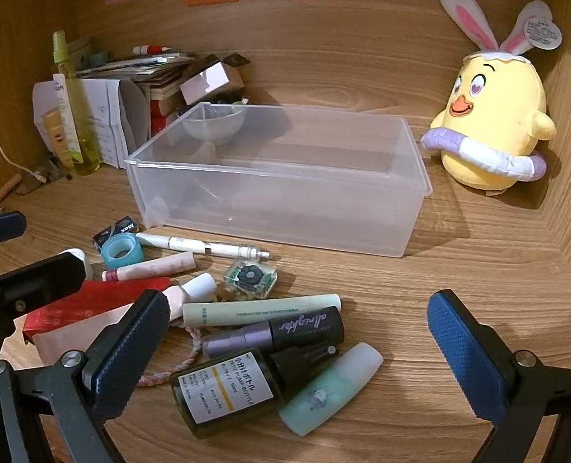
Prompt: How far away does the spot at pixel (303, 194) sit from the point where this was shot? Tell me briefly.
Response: Close to 23.2 centimeters.

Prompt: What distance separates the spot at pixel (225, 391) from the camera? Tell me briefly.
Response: 13.2 centimeters from the camera.

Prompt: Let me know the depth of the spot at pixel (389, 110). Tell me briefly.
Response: Depth: 42.1 centimeters.

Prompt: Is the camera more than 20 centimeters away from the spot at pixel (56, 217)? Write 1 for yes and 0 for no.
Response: 1

